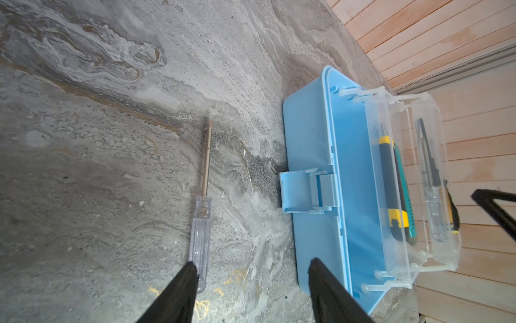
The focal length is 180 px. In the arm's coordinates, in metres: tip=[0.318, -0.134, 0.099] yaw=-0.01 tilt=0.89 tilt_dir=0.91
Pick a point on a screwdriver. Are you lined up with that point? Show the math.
Screwdriver: pixel (201, 222)
Spot straight below the gripper: (191, 244)
Gap right in the picture: about 0.008 m
Gap up in the picture: about 0.017 m
Picture right, in the arm's axes = (cos(yaw), sin(yaw)) = (cos(-0.01), sin(-0.01)) = (1.000, -0.010)
Picture up, in the arm's axes = (-sin(yaw), cos(yaw)) = (0.010, 1.000)
Move = gap right * picture right + gap up * picture up = 0.008 * (1.000, -0.010) + 0.017 * (0.010, 1.000) = (0.008, 0.017) m
Goal = tip + move = (0.318, -0.134) + (0.008, 0.017) = (0.326, -0.117) m
Length of the move = sqrt(0.008^2 + 0.017^2) = 0.019 m
Lined up (within 0.02 m)? 0.019 < 0.02, so yes
